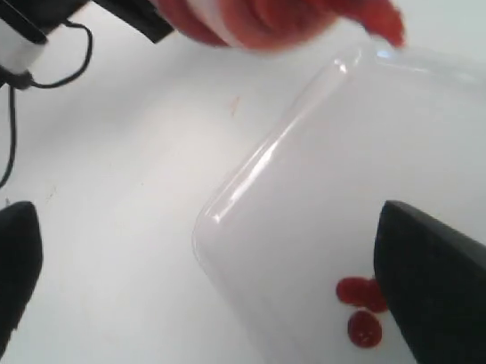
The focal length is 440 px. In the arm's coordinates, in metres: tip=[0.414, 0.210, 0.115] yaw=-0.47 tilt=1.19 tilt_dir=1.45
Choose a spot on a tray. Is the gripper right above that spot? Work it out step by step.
Tray: pixel (308, 168)
Where the gripper would land: (394, 360)
Offset right in the image ≈ -0.024 m
Offset up in the image ≈ 0.120 m
Image right, in the arm's axes = (cos(yaw), sin(yaw)) = (cos(-0.47), sin(-0.47)) = (0.892, -0.453)
Image up, in the arm's axes = (-sin(yaw), cos(yaw)) = (0.453, 0.892)
Move = offset right × image right + offset up × image up = -0.024 × (0.892, -0.453) + 0.120 × (0.453, 0.892) = (0.033, 0.118) m
Target = tip + move = (0.414, 0.210) + (0.033, 0.118) = (0.447, 0.328) m
Length of the move = √(0.033² + 0.118²) = 0.123 m
Lined up (within 0.02 m)? 0.123 ≥ 0.02, so no
